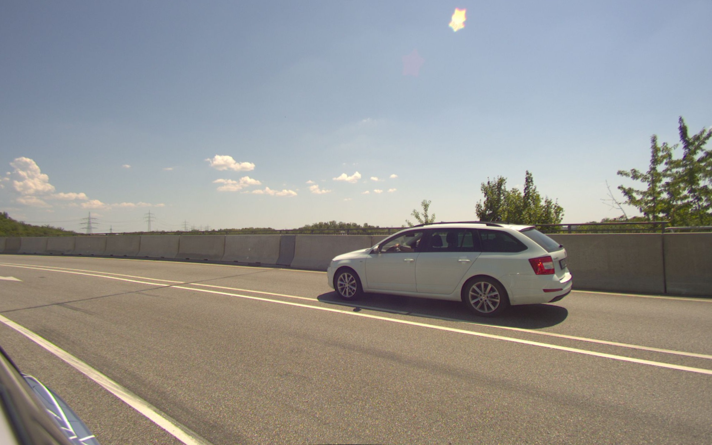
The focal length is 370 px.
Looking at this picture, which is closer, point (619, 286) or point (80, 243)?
point (619, 286)

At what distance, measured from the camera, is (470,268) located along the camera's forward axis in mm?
5819

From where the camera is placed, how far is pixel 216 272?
12.6m

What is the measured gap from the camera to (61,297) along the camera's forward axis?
855 centimetres

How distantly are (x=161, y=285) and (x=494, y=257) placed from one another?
27.9 feet

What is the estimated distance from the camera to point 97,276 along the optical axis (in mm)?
12344

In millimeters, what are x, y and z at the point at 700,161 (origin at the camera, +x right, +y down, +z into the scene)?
(9386, -1557, 9915)

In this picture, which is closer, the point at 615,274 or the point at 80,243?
the point at 615,274

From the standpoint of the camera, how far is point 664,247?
7297 mm

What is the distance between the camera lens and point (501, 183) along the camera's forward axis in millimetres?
13951

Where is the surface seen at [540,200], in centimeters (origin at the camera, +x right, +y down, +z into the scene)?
(710, -77, 1380)

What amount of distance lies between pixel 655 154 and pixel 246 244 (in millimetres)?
14216

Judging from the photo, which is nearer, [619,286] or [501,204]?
[619,286]

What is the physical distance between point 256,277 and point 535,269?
7.94 metres

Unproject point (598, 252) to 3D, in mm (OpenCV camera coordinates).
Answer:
(3318, 403, 4955)

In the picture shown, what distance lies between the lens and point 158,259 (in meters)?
18.7

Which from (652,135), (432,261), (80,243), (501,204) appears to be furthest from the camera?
(80,243)

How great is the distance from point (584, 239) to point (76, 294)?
10.7 meters

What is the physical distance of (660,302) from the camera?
6.16m

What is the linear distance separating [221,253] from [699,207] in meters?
17.6

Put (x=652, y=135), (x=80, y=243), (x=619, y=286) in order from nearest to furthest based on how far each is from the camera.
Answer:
(x=619, y=286) < (x=652, y=135) < (x=80, y=243)

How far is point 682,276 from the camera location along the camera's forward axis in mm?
7100

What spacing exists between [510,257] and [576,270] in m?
0.84
